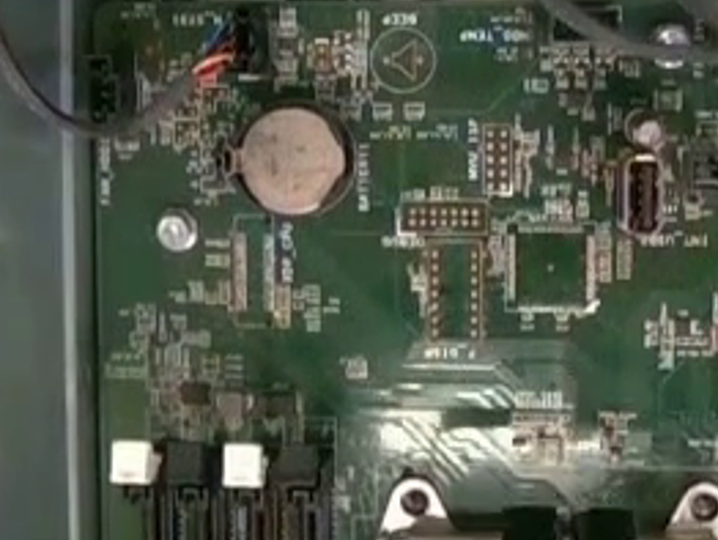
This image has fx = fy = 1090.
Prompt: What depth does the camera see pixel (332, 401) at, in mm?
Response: approx. 218 mm

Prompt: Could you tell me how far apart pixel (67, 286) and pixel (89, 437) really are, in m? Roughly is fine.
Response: approx. 0.03 m

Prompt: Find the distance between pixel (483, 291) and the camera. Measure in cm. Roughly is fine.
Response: approx. 21 cm

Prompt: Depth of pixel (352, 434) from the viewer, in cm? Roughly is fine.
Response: approx. 22 cm

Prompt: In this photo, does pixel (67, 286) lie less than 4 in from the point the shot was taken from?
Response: no

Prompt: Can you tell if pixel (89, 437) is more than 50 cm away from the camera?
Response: no

